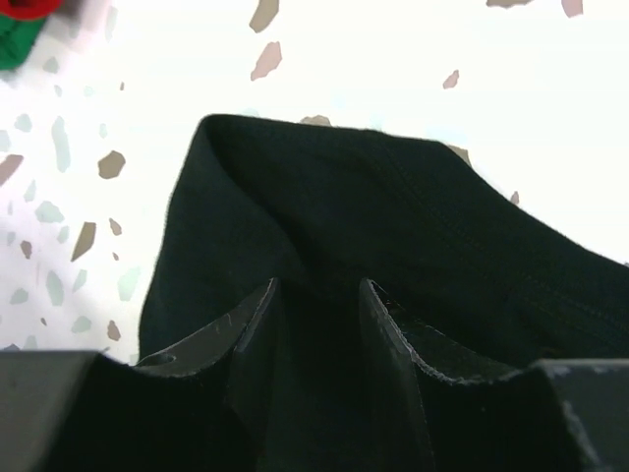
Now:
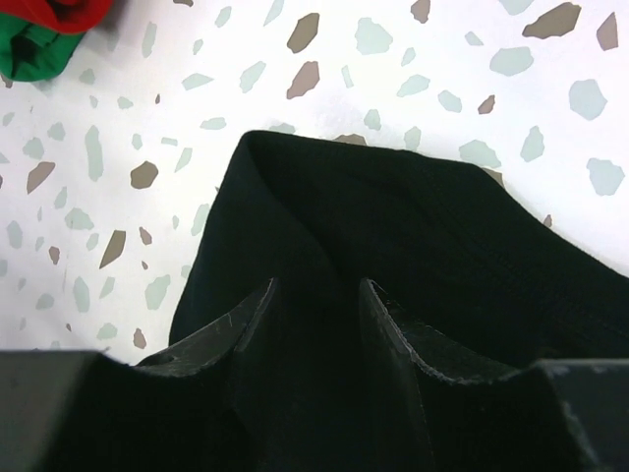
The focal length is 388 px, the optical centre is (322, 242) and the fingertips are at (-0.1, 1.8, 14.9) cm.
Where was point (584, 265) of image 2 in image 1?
[550, 242]
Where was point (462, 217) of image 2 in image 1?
[426, 197]
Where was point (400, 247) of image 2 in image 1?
[365, 229]
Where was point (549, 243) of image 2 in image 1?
[517, 220]
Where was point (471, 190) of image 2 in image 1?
[436, 168]
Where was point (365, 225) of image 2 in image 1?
[329, 208]
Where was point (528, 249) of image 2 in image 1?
[493, 227]
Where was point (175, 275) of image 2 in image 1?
[144, 266]
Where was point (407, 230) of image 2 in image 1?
[372, 212]
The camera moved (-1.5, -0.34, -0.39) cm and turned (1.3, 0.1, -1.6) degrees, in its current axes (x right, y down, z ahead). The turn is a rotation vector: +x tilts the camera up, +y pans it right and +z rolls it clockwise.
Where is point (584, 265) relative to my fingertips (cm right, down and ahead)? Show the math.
In image 1: (550, 242)
Lens distortion: small
Without the rotation = (550, 242) rotated by (-1.3, -0.1, 1.6) degrees = (549, 257)
Shift in x = 549 - 584 = -35 px
Pixels from centre = 549 - 322 = 227 px
Depth = (focal length · move right - pixels from centre · move ahead) / shift = (388 · (-1.5) - 227 · (-0.39)) / (-35) = (-582 - (-88.53)) / (-35) = -493.47 / (-35) = 14.1 cm
Right of the camera ≈ 9.7 cm
Down from the camera ≈ 0.8 cm
Offset = (right, down, depth) - fingertips = (9.7, 0.8, 14.1) - (-0.1, 1.8, 14.9) = (9.8, -1.0, -0.8) cm
Would the fingertips close on that exact spot? no
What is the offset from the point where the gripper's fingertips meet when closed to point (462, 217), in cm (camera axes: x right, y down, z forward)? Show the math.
In image 1: (426, 197)
Lens distortion: small
Without the rotation = (426, 197) rotated by (-1.3, -0.1, 1.6) degrees = (426, 209)
Shift in x = 426 - 462 = -36 px
Pixels from centre = 426 - 322 = 104 px
Depth = (focal length · move right - pixels from centre · move ahead) / shift = (388 · (-1.5) - 104 · (-0.39)) / (-36) = (-582 - (-40.56)) / (-36) = -541.44 / (-36) = 15.0 cm
Right of the camera = (x - centre x) · depth / focal length = (462 - 322) · 15.0 / 388 = 5.4 cm
Down from the camera = (y - centre y) · depth / focal length = (217 - 242) · 15.0 / 388 = -1.0 cm
Offset = (right, down, depth) - fingertips = (5.4, -1.0, 15.0) - (-0.1, 1.8, 14.9) = (5.5, -2.8, 0.1) cm
Would the fingertips close on that exact spot? no
